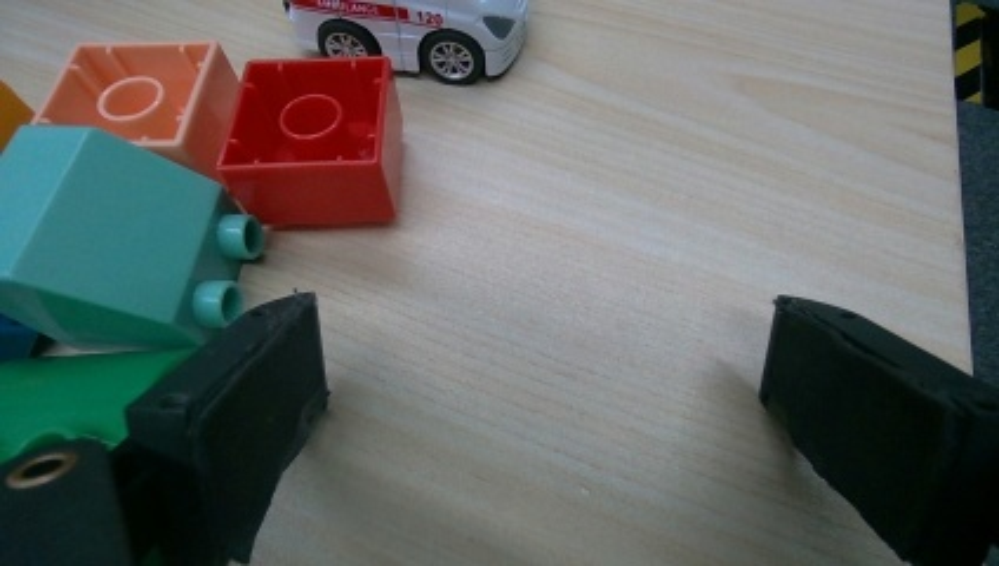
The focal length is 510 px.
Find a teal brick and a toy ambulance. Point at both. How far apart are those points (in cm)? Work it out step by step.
Teal brick: pixel (104, 237), depth: about 8.7 cm
Toy ambulance: pixel (406, 31), depth: about 13.0 cm
Gap across the image: about 7.1 cm
Depth gap = 13.0 - 8.7 = 4.3 cm
Distance = sqrt(gap across the image^2 + depth gap^2) = sqrt(7.1^2 + 4.3^2) = 8.3 cm
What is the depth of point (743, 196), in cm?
12.3
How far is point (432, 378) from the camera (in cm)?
10.2
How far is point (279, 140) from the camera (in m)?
0.115
